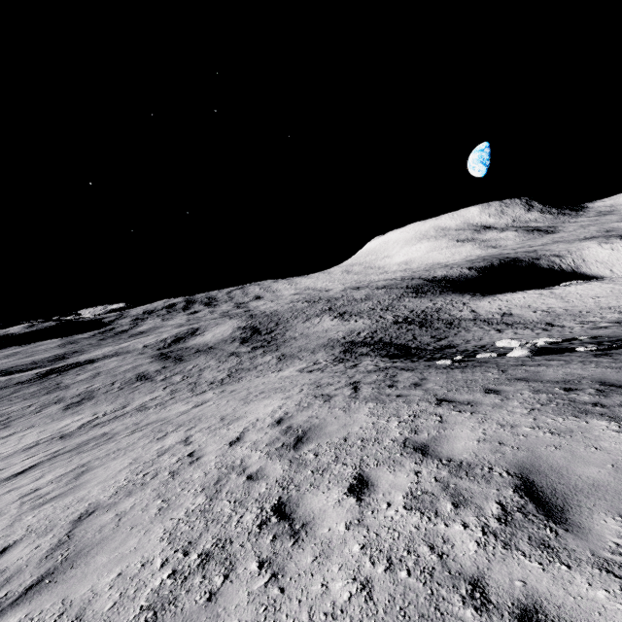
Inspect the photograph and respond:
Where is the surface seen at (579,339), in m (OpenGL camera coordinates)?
(14.05, -1.50, -16.27)

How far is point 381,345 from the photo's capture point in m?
33.4

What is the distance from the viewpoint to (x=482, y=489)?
10.9 feet

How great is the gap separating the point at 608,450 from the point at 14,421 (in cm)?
4117

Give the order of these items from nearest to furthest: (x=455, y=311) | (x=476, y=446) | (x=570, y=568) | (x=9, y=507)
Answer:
1. (x=570, y=568)
2. (x=476, y=446)
3. (x=9, y=507)
4. (x=455, y=311)

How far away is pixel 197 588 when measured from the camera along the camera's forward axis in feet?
9.96

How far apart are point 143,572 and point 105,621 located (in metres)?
0.60

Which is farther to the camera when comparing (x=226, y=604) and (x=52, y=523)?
(x=52, y=523)

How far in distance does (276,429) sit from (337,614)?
517 cm

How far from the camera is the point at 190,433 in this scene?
9836mm

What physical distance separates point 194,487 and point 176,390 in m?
24.9

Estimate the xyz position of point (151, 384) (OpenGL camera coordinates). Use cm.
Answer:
(-1738, -798, -3381)

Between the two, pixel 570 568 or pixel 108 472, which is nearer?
pixel 570 568

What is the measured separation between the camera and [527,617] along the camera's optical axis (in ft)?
6.50

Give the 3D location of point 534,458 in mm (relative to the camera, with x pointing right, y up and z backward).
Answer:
(2625, -1733, -3660)

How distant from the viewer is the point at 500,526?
2.77m

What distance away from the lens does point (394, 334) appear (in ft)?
129

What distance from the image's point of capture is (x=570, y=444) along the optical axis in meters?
3.77

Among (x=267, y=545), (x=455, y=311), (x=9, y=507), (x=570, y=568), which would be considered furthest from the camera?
(x=455, y=311)

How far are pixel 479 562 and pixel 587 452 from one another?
84.0 inches

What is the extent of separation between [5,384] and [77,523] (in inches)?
2549

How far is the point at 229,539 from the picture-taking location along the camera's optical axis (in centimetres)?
367

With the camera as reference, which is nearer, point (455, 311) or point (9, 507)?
point (9, 507)
